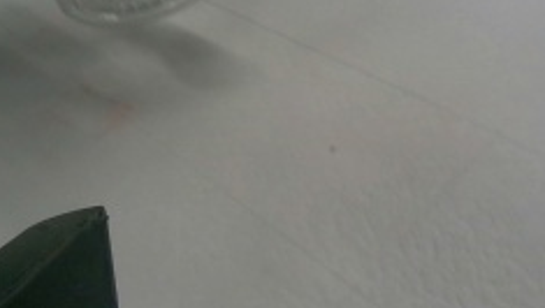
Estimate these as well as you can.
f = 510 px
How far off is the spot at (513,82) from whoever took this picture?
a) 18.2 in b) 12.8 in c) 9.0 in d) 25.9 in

c)

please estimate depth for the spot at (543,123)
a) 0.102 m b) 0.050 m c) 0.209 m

c)

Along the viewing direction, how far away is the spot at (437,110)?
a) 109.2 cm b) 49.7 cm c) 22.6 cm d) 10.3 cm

c)

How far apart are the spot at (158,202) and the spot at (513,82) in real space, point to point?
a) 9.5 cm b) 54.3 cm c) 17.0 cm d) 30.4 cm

c)

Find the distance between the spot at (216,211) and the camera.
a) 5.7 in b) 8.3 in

b)

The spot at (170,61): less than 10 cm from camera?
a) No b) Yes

a)

